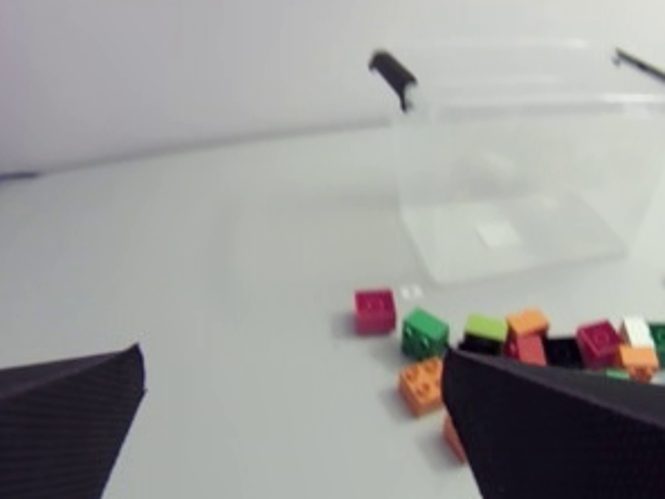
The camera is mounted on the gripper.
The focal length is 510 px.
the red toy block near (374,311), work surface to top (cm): 2
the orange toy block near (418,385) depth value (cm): 33
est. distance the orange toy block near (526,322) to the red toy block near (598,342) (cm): 6
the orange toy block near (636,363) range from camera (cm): 30
